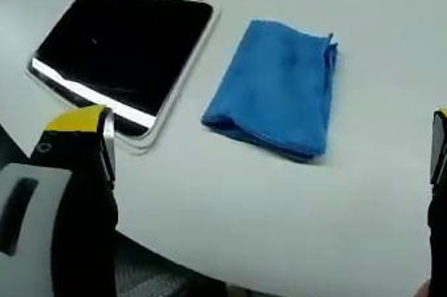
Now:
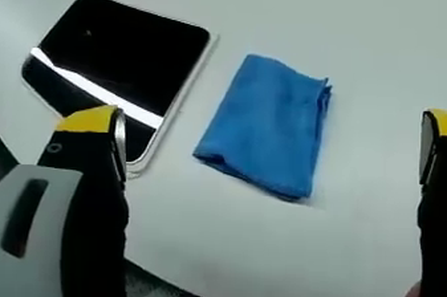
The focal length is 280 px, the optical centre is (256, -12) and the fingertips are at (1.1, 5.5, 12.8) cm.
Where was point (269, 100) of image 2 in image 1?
[275, 62]
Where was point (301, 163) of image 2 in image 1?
[313, 120]
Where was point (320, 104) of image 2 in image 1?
[327, 60]
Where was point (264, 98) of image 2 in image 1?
[270, 60]
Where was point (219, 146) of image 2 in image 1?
[228, 110]
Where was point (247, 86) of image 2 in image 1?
[252, 50]
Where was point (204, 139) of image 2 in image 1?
[213, 105]
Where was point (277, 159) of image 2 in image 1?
[288, 119]
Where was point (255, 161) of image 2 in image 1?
[265, 122]
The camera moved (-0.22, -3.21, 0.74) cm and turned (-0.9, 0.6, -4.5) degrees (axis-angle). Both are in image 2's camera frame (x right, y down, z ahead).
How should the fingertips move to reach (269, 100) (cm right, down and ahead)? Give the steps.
In image 1: (275, 62)
Lens distortion: too large to triangulate
Depth ≈ 19.9 cm
Right of the camera ≈ 0.9 cm
Down from the camera ≈ 8.4 cm
Offset = (right, down, depth) − fingertips = (0.9, 8.4, 19.9) − (1.1, 5.5, 12.8) = (-0.2, 2.9, 7.1) cm
Between the fingers? no
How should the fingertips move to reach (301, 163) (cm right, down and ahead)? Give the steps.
In image 1: (313, 120)
Lens distortion: too large to triangulate
Depth ≈ 15.9 cm
Right of the camera ≈ 3.0 cm
Down from the camera ≈ 11.7 cm
Offset = (right, down, depth) − fingertips = (3.0, 11.7, 15.9) − (1.1, 5.5, 12.8) = (1.9, 6.2, 3.1) cm
Between the fingers? no
